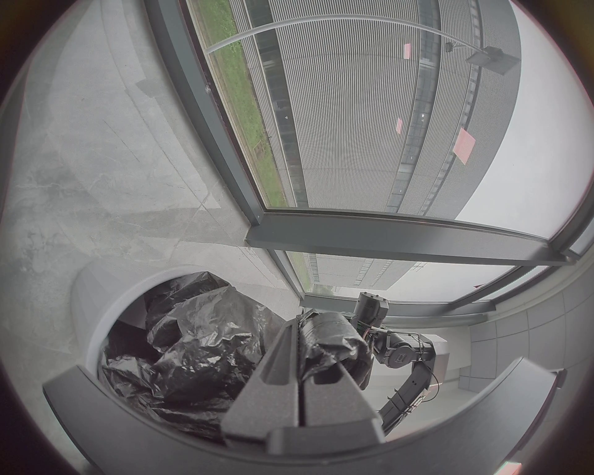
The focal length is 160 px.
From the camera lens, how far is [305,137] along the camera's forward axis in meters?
0.42

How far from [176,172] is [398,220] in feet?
2.53

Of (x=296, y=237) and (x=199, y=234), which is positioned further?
(x=296, y=237)

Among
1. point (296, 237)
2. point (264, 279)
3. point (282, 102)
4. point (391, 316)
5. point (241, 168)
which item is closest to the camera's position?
point (282, 102)

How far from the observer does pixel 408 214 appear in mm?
580

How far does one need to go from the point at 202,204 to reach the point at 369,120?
0.52 metres

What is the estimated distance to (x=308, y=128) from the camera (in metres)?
0.40

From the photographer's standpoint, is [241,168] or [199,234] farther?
[241,168]

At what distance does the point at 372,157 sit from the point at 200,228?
55.4cm

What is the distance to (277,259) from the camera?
97.1cm

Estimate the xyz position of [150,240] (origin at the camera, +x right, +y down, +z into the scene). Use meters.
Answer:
(-0.320, 0.004, 0.275)

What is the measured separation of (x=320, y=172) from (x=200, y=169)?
377mm

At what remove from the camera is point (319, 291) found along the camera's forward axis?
173.5 cm

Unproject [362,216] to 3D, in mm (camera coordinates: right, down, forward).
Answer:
(267, -89, 629)

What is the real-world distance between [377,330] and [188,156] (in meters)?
0.59

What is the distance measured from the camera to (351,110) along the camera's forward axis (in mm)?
330

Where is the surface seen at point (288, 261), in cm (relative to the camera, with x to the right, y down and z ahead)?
(-5.9, 16.1, 114.0)

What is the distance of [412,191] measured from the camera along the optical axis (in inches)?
19.25

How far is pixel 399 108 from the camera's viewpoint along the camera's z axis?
0.29m

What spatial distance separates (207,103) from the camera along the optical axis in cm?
31.1

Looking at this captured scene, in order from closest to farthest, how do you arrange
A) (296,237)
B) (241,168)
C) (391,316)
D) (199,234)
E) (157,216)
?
(157,216), (199,234), (241,168), (296,237), (391,316)

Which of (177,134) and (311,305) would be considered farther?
(311,305)

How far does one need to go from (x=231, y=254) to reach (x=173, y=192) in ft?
1.04
